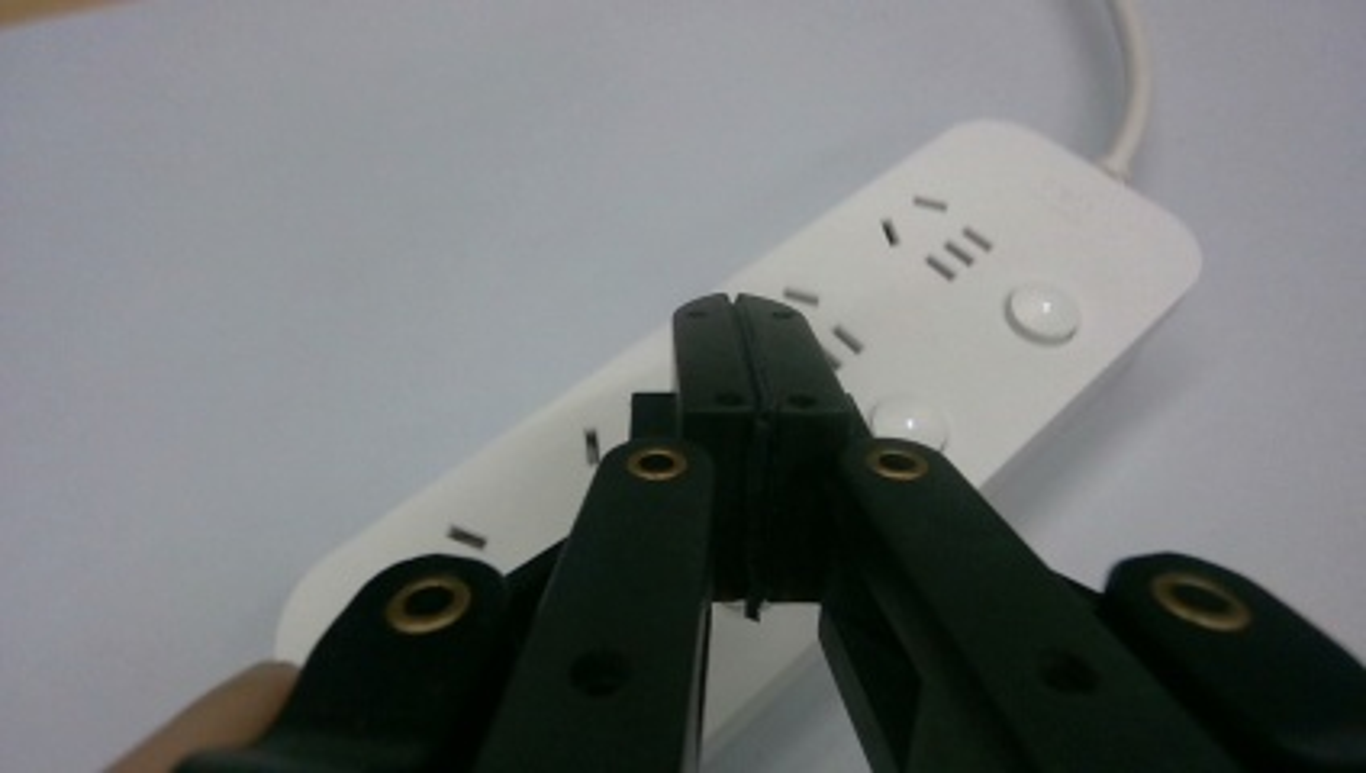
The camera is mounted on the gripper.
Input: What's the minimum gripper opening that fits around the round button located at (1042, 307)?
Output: 0.6 inches
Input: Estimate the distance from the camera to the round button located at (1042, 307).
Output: 6.0 inches
